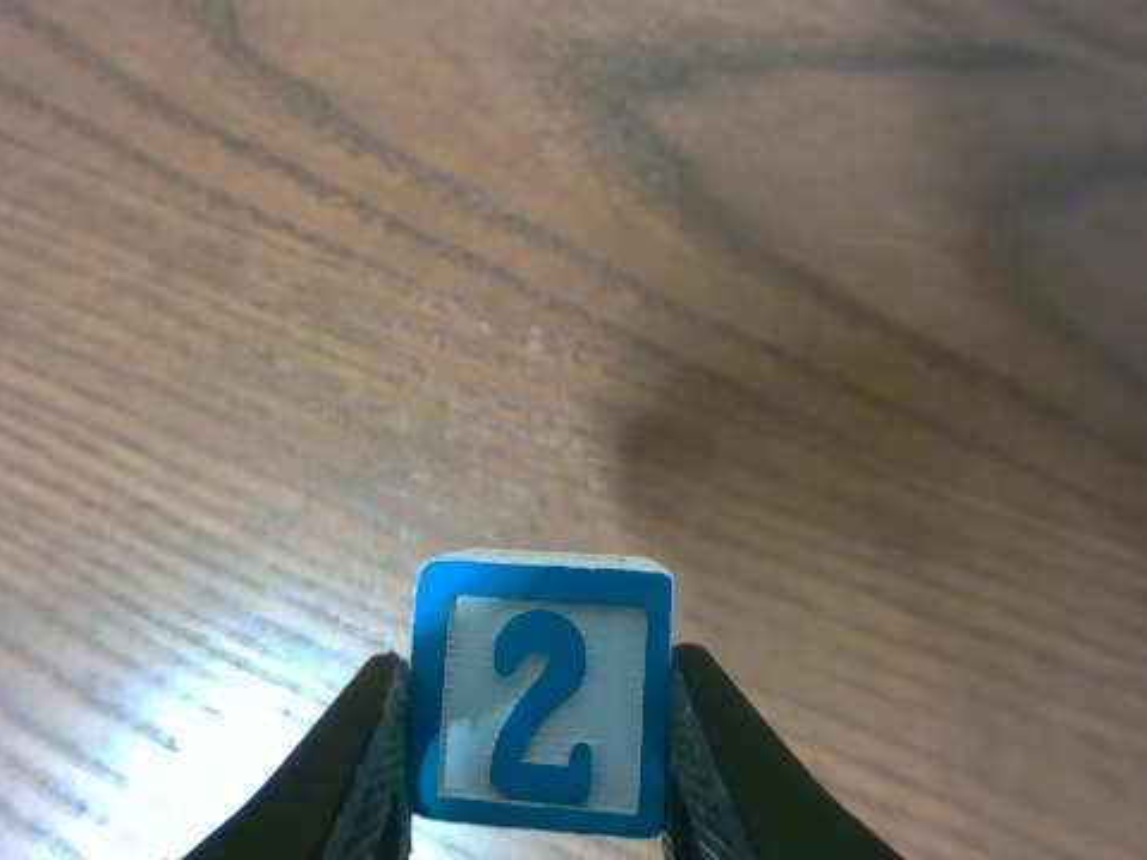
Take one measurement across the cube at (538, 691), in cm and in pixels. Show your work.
Actual size ≈ 2.8 cm
Endpoints: (412, 686), (667, 697)
Size in pixels = sqrt((667 - 412)^2 + (697 - 686)^2) = 255 px
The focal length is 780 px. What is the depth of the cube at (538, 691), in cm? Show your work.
Depth = focal length * actual size / size in pixels = 780 * 2.8 / 255 = 8.6 cm
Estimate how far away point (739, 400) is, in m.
0.17
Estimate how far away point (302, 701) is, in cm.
17.2
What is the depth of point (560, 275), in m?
0.18
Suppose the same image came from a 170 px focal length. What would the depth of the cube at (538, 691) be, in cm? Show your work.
Depth = focal length * actual size / size in pixels = 170 * 2.8 / 255 = 1.9 cm
